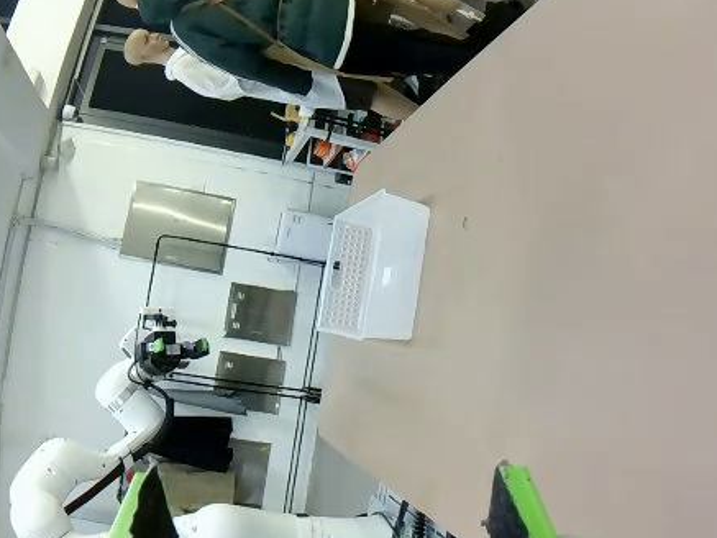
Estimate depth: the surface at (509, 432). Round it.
Looks like 54 cm.

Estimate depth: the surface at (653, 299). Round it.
Looks like 39 cm.

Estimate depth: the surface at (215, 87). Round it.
Looks like 230 cm.

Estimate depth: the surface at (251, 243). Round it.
Looks like 440 cm.

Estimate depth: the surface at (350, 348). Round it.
Looks like 110 cm.

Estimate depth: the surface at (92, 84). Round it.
Looks like 411 cm.

